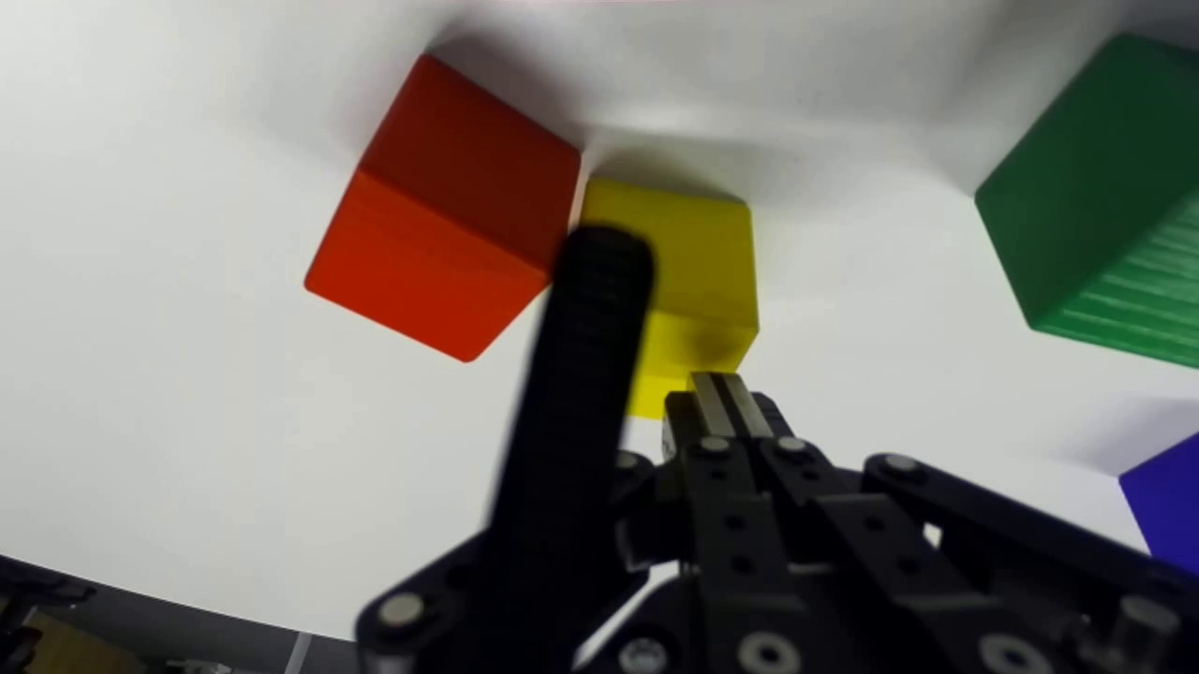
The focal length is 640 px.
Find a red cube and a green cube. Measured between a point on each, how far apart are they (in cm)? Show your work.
Red cube: pixel (430, 205), depth ≈ 14.4 cm
Green cube: pixel (1095, 187), depth ≈ 14.0 cm
Gap in the image plane ≈ 14.6 cm
Depth gap = 14.4 − 14.0 = 0.4 cm
Straight-line distance = √(gap in the image plane² + depth gap²) = √(14.6² + 0.4²) = 14.6 cm
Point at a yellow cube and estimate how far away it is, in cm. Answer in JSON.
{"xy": [708, 253], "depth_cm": 17.8}
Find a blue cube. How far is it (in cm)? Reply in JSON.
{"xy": [1170, 505], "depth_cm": 26.0}
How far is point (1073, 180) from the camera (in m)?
0.146
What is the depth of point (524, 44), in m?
0.163
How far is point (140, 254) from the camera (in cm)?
24.5
